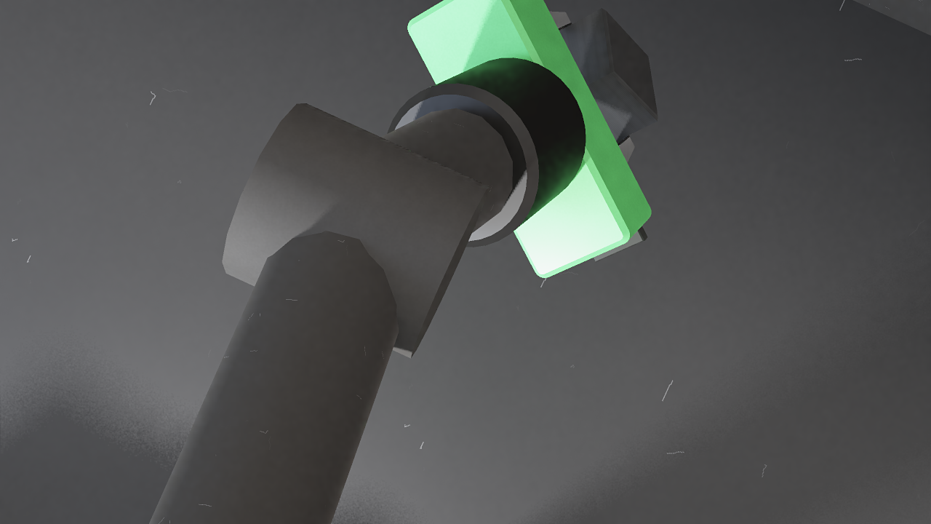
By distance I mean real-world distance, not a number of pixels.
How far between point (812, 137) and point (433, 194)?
0.520 m

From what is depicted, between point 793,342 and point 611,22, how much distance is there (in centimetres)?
32.4

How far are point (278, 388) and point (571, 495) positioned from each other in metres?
0.506

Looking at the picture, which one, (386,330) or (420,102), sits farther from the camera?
(420,102)

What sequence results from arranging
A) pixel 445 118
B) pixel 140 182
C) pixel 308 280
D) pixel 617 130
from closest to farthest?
pixel 308 280 → pixel 445 118 → pixel 617 130 → pixel 140 182

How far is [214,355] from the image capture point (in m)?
0.789

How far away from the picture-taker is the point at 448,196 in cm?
33.5

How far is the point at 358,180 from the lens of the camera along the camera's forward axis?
1.089 ft

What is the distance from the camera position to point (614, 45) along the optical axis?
531 mm

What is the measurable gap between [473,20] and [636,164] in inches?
14.05

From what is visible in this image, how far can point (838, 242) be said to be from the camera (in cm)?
79.4

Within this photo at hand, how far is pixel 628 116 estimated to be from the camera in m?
0.540

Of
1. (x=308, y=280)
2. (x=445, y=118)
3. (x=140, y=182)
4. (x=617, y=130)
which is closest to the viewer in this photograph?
(x=308, y=280)

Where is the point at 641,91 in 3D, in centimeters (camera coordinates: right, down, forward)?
(7.4, -7.2, 53.7)

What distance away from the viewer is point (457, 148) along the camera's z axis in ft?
1.248

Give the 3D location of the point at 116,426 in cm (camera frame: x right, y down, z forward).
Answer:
(-21.4, 10.1, 78.6)

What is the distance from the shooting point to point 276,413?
0.297m

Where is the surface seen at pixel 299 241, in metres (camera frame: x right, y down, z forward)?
(-0.043, -0.005, 0.329)

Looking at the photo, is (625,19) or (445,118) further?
(625,19)

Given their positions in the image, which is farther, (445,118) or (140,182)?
(140,182)

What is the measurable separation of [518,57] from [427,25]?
0.037m

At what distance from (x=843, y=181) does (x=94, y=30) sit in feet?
1.570

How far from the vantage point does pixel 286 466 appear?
29.2 cm
